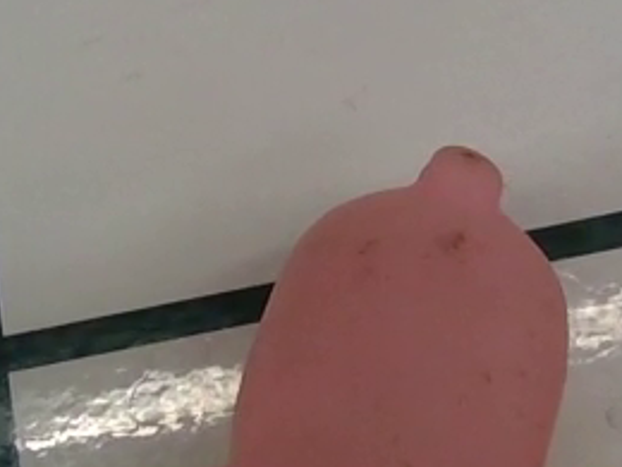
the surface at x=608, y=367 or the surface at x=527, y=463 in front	surface at x=527, y=463
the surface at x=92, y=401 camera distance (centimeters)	10.5
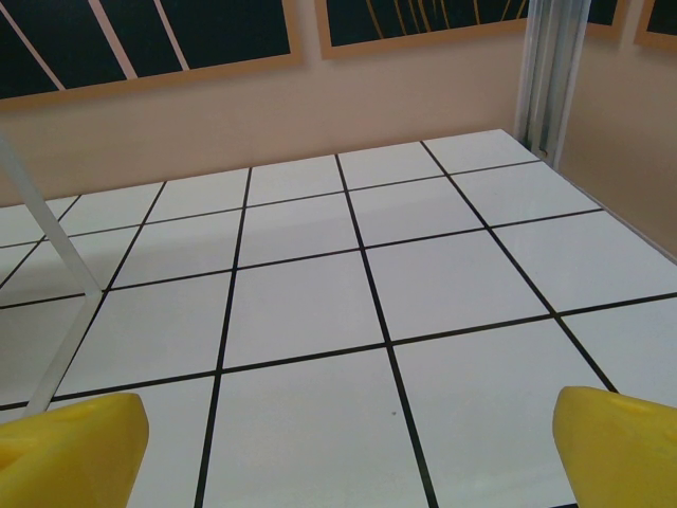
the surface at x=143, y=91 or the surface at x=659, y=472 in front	surface at x=659, y=472
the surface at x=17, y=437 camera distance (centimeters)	7.1
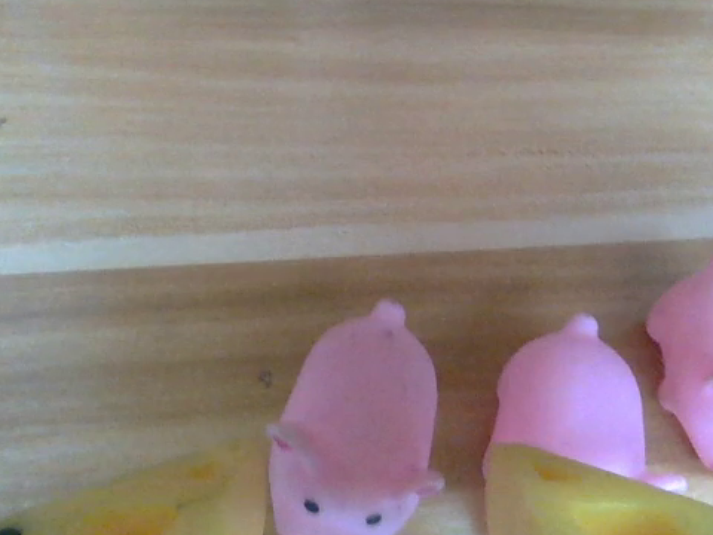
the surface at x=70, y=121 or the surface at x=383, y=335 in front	surface at x=383, y=335
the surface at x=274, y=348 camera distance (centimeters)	13.9
